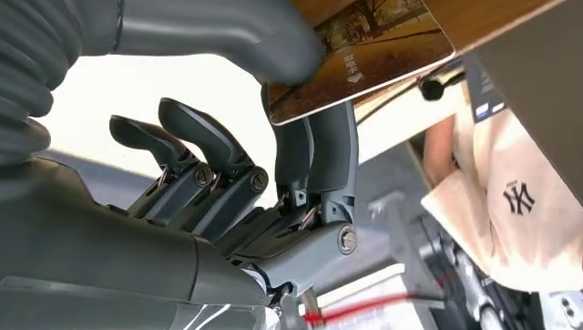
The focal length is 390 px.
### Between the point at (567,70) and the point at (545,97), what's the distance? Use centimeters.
around 2.7 centimeters

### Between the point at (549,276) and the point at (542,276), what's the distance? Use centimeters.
around 1.4 centimeters

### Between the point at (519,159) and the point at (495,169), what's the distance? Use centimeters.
around 5.8 centimeters

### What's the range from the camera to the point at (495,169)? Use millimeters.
around 842 millimeters

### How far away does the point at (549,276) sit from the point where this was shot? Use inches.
around 30.3 inches

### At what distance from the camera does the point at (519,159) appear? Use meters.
around 0.797 meters

